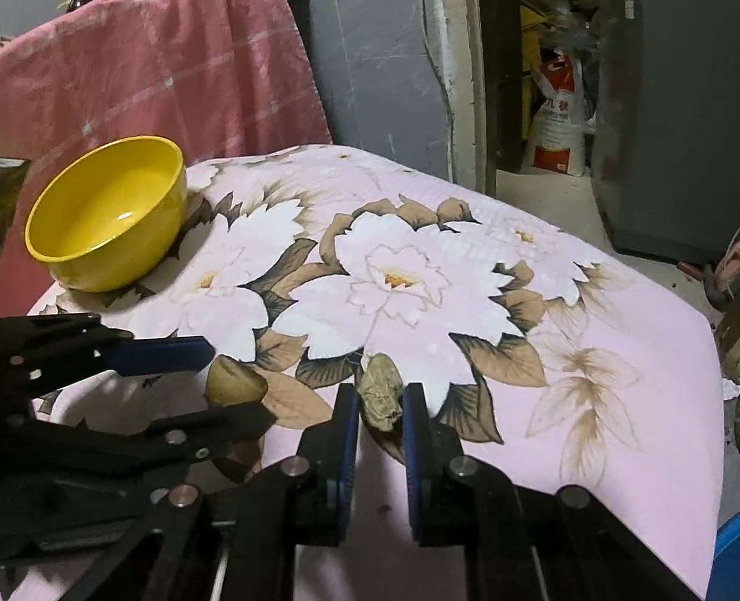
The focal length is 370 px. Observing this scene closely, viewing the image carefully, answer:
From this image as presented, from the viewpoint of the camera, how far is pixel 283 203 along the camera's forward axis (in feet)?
0.742

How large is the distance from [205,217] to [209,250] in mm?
48

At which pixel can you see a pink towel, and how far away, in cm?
[160, 61], 26.8 cm

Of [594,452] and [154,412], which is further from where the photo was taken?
[154,412]

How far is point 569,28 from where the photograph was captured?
90.2 centimetres

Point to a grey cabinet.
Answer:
[692,108]

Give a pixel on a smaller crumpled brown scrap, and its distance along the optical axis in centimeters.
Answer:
(381,392), 12.5 centimeters

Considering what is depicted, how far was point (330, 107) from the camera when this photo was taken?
0.575m

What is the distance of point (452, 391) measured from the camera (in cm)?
13.6

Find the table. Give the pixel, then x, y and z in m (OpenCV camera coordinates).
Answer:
[621, 404], at (0.102, 0.042, 0.118)

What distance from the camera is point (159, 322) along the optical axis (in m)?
0.198

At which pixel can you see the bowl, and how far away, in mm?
(109, 215), 255 mm

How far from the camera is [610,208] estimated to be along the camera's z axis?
2.860 ft

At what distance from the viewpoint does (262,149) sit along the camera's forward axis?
44.1cm

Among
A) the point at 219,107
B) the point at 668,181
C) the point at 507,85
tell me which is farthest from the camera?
the point at 507,85

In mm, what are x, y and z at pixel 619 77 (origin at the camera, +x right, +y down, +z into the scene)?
(677, -615, 676)

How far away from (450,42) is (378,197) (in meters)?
0.396

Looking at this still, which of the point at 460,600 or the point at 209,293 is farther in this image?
the point at 209,293

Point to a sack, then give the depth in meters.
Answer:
(559,120), 1.114 meters

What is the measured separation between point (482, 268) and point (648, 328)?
94mm

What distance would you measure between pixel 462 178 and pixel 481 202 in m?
0.411

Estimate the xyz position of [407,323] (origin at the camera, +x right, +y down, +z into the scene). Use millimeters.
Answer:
(16, 10, 156)

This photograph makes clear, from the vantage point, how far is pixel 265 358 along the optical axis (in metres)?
0.168
